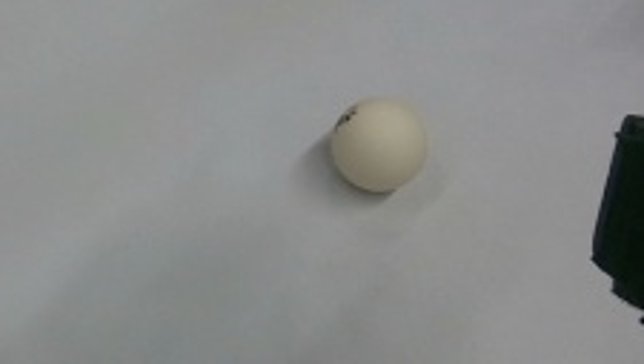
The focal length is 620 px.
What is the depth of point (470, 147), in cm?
28.9
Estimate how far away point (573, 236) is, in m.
0.26
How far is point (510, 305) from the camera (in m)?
0.24
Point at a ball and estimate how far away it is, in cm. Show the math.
Position in the image: (376, 144)
Endpoints: (327, 146), (425, 146)
Size in the image = 425 - 327 = 98 px
Physical size ≈ 4.0 cm
Depth = focal length × physical size / size in the image = 620 × 4.0 / 98 = 25.3 cm
